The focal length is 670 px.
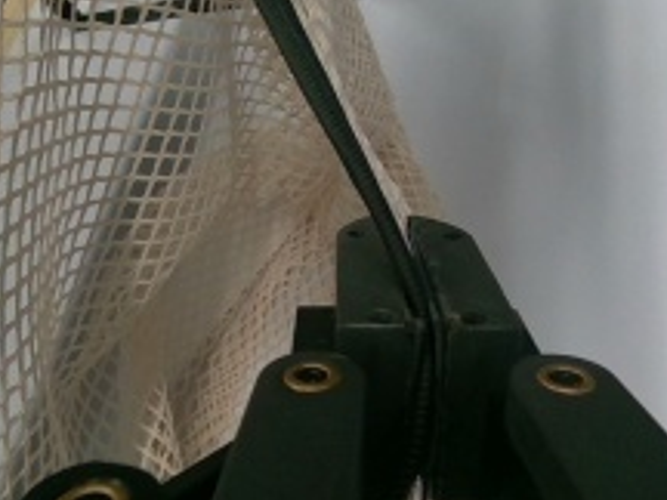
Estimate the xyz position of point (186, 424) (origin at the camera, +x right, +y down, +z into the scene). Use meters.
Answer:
(-0.055, 0.066, 0.255)

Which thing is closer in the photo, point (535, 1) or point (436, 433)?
point (436, 433)

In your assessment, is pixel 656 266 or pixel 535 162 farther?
pixel 535 162

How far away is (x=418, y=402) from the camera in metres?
0.09

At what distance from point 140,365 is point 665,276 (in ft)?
0.62

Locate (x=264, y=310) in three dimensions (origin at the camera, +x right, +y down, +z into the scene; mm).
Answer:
(-27, 24, 264)

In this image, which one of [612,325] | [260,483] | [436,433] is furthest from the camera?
[612,325]

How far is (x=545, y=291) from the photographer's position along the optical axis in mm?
235

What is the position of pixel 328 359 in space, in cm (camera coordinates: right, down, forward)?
(-0.1, 1.3, 7.9)

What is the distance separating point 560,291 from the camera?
0.23 m

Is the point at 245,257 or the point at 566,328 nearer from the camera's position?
the point at 566,328

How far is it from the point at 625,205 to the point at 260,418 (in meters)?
0.21

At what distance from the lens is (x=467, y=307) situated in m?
0.09

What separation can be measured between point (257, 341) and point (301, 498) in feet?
0.67

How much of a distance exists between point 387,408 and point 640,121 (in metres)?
0.21

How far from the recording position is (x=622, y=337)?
21.8 centimetres

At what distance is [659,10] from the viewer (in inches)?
10.87

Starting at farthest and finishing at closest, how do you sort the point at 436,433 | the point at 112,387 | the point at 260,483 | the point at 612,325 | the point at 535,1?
the point at 535,1 > the point at 112,387 > the point at 612,325 > the point at 436,433 > the point at 260,483

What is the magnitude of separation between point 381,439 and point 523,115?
217 millimetres

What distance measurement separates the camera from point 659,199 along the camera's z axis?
0.778 ft

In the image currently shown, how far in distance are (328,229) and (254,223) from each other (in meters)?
0.03

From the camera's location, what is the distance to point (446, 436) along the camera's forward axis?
0.278ft

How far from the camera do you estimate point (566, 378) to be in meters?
0.08
